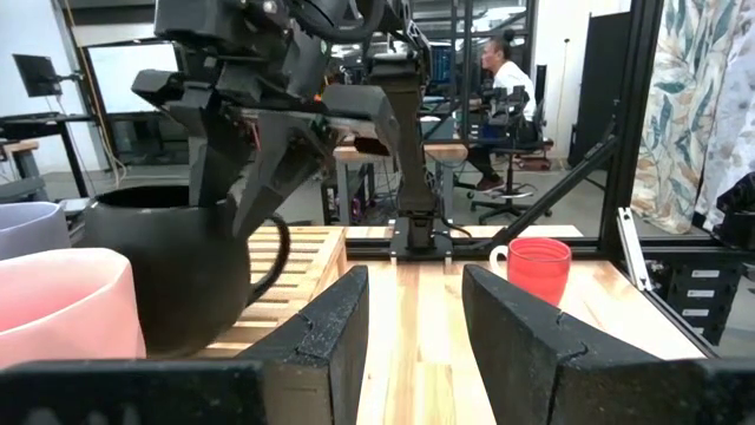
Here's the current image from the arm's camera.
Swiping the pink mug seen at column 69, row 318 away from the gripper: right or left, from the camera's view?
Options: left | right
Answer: left
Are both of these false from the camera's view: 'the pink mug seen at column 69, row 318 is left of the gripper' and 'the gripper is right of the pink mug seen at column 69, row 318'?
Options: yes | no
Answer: no
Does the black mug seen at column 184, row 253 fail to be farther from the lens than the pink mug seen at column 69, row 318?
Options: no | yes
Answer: no
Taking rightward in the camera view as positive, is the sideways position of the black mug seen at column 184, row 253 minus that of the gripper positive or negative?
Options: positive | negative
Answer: negative
